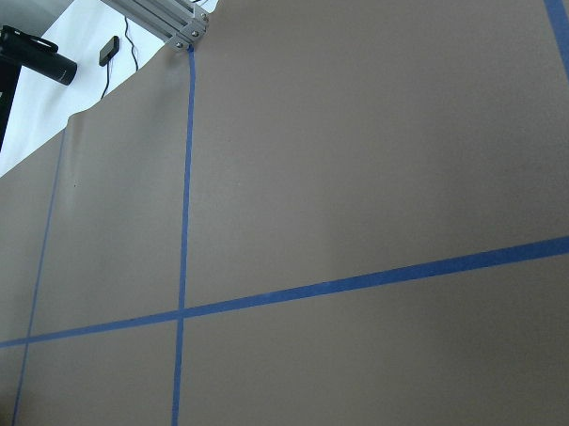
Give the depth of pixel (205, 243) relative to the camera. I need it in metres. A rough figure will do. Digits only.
0.48
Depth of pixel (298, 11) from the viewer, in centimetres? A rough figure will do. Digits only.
47
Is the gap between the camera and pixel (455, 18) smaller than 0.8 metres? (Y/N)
Y.
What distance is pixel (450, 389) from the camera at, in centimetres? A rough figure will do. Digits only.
28
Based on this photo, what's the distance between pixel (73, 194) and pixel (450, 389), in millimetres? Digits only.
670
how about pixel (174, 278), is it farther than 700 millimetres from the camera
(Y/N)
N.
